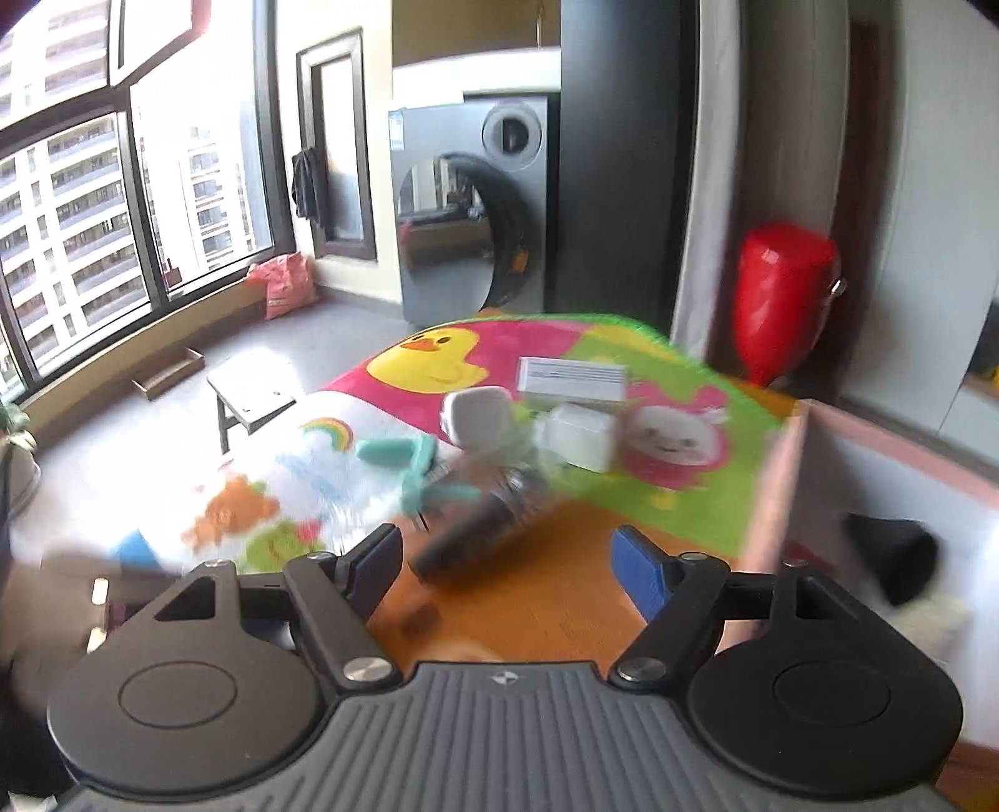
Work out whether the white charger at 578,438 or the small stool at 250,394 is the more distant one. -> That's the small stool.
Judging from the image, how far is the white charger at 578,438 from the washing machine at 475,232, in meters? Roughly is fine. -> ~1.08 m
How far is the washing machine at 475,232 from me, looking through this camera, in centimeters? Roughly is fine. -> 122 cm or so.
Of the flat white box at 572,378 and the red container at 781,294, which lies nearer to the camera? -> It looks like the flat white box is nearer.
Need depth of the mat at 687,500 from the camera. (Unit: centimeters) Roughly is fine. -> Estimated at 28 cm.
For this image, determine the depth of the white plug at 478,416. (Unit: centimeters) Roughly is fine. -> The depth is 31 cm.
